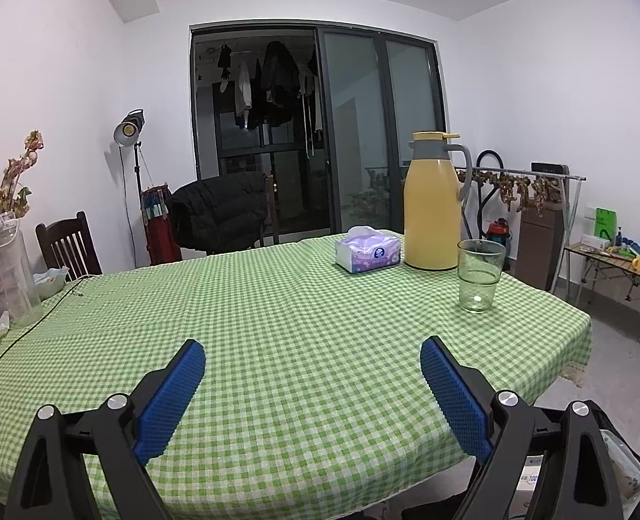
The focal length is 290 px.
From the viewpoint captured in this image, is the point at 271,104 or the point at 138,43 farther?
the point at 271,104

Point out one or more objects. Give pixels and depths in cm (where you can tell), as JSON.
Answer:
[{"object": "purple tissue box", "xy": [366, 254], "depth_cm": 62.8}, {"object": "yellow thermos", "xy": [432, 202], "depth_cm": 58.0}, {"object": "glass", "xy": [479, 275]}]

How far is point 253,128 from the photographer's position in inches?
136.63

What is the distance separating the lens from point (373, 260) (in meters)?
0.640

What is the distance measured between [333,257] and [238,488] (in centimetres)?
63.2

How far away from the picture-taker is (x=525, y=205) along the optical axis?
1606 mm

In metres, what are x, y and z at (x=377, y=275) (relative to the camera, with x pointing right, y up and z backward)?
(0.124, -0.034, -0.615)

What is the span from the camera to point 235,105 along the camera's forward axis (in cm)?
310.2

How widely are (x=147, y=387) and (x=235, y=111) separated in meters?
3.749

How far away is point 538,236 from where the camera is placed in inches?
69.69

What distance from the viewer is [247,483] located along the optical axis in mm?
184

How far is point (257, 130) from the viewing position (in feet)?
11.511

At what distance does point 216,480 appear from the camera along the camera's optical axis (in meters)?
0.184

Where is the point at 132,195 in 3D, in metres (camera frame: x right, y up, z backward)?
(-1.295, 0.452, -1.667)

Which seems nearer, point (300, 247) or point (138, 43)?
point (300, 247)

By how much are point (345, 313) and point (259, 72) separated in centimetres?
331.1

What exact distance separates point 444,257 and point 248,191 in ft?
3.197

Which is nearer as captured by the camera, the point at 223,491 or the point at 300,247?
the point at 223,491
